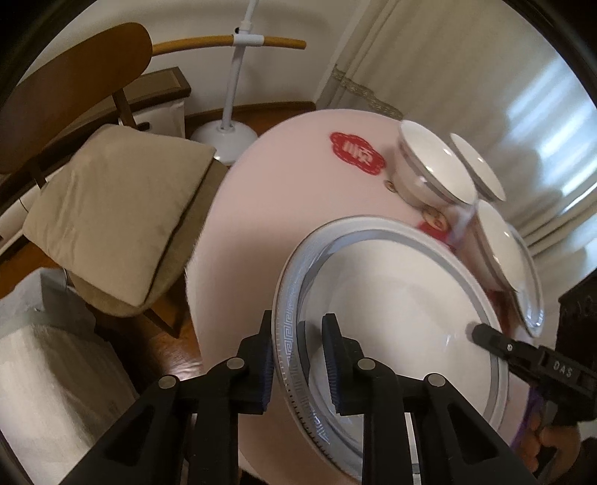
(1) How much distance lies between pixel <335, 75> and pixel <427, 323>, point to point, in cm?
Solution: approximately 162.7 cm
(2) Work out which of pixel <253, 343> and pixel <335, 75> is closer to the camera.
Solution: pixel <253, 343>
(3) What's the distance to pixel <211, 378> from the camera position, in cm?
Solution: approximately 7.2 cm
(4) Estimate how far from the lens pixel <492, 362> is. Use cm.
Solution: approximately 15.1 cm
(5) What's the length of the vector from pixel <403, 305> to pixel <220, 291>, in cm?
Solution: approximately 14.4 cm
(6) Measure the straight-line distance from pixel <253, 343> to pixel <211, 378>. Use cm.
Solution: approximately 2.8 cm
(7) Check whether pixel <220, 291> lies at a greater depth than pixel <403, 305>. Write 1 for yes and 0 for no.
Solution: 0
(8) Report the depth value at pixel <427, 323>. Use cm.
Solution: approximately 18.2 cm
